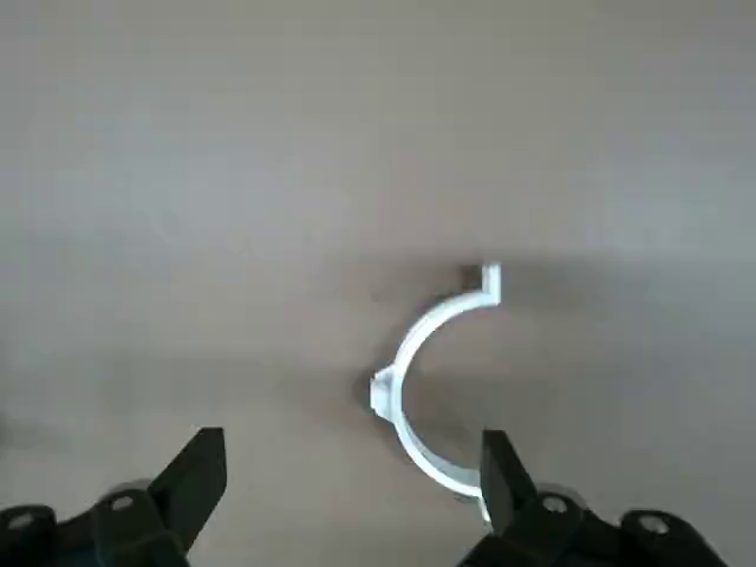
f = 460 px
Query: Tell me which way, left or right, the TCP should go for the small PVC pipe clamp. Tell me briefly.
Result: The answer is right.
Query: How far does the hand have to reach forward to get level with the small PVC pipe clamp? Tell me briefly.
Result: The small PVC pipe clamp is 4.2 inches ahead.
